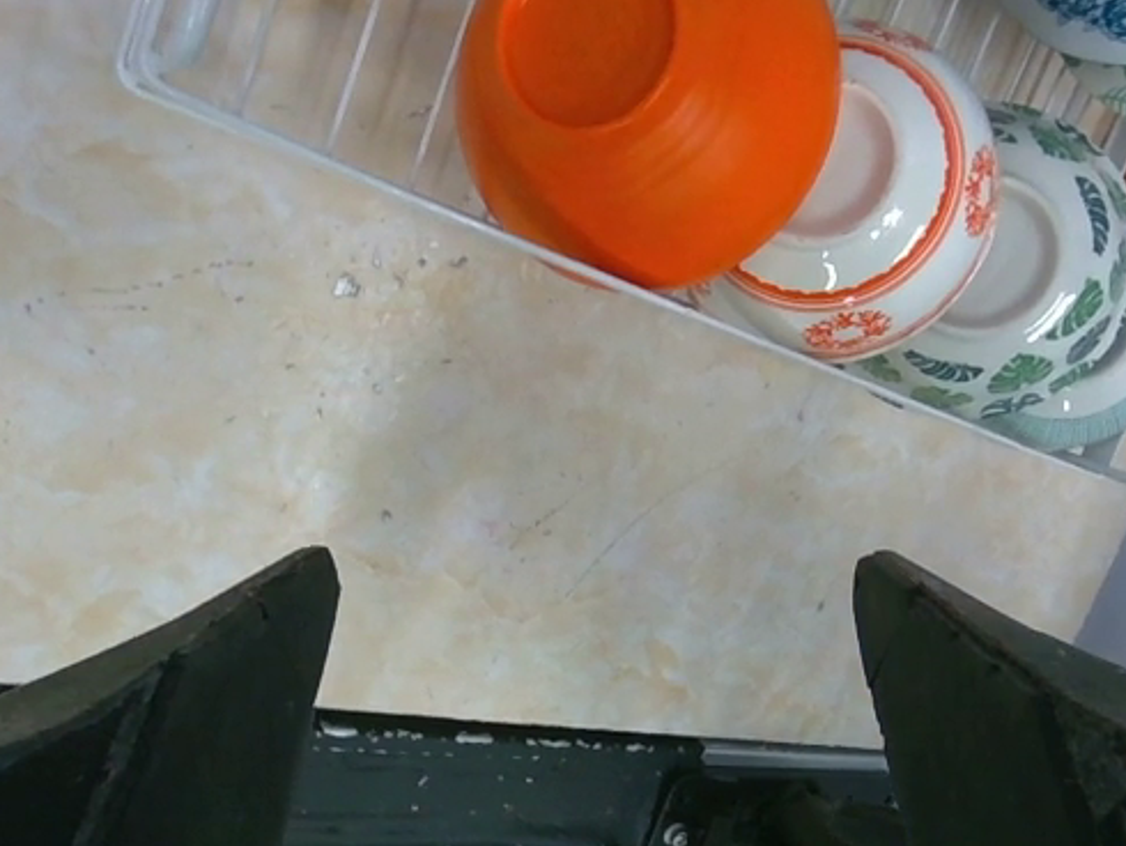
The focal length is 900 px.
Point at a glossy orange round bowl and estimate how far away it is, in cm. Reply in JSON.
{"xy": [651, 58], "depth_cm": 21.0}
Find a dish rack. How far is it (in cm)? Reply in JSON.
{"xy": [297, 28], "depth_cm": 28.4}
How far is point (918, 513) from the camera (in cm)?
51.8
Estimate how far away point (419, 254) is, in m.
0.326
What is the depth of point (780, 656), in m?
0.498
